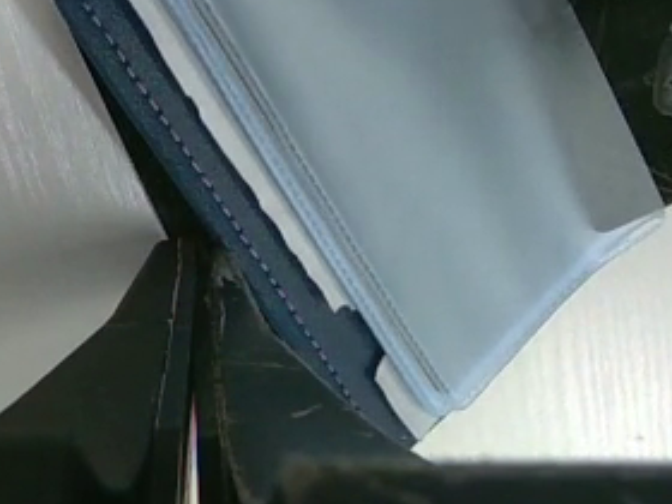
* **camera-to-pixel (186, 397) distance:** 8.9 centimetres
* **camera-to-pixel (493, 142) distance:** 16.0 centimetres
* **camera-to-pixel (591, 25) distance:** 15.9 centimetres
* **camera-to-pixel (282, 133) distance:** 14.0 centimetres
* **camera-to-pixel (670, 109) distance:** 14.2 centimetres
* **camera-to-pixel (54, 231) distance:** 13.9 centimetres
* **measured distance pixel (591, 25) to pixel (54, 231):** 9.4 centimetres
